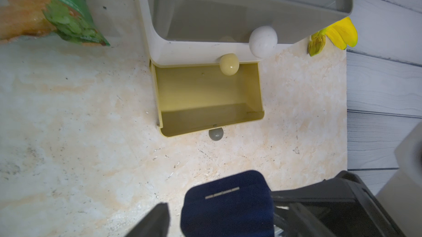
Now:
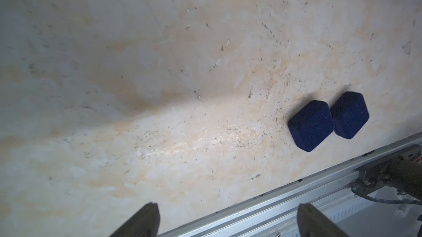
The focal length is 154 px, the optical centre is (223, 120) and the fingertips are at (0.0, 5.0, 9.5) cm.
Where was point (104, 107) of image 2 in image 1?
[92, 210]
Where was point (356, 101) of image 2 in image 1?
[267, 185]
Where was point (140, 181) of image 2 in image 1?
out of view
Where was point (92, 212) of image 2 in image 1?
out of view
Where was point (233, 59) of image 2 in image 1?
[181, 171]
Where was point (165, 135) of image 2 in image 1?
[130, 225]
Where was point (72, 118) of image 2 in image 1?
[69, 220]
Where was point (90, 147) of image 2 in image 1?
out of view
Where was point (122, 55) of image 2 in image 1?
[111, 178]
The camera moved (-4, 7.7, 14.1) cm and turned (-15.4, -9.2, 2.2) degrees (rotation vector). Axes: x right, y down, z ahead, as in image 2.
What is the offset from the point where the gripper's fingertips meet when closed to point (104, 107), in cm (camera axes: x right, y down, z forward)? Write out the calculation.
Same point in image 1: (92, 210)
Lens distortion: small, but non-square pixels can throw off triangulation
Depth by eye ≈ 14.7 cm
Right of the camera = (x - centre x) · depth / focal length = (104 - 223) · 14.7 / 154 = -11.4 cm
Down from the camera = (y - centre y) · depth / focal length = (107 - 120) · 14.7 / 154 = -1.2 cm
Offset = (right, down, depth) - fingertips = (-11.4, -1.2, 14.7) - (0.0, 5.0, 9.5) = (-11.4, -6.2, 5.2) cm
Would closing now pinch that exact spot? no
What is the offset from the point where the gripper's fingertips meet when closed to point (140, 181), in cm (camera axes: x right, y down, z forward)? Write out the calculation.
Same point in image 1: out of view, so can't triangulate
Depth by eye ≈ 17.7 cm
Right of the camera ≈ -9.5 cm
Down from the camera ≈ 6.6 cm
Offset = (right, down, depth) - fingertips = (-9.5, 6.6, 17.7) - (0.0, 5.0, 9.5) = (-9.5, 1.6, 8.2) cm
Would closing now pinch that exact spot? no
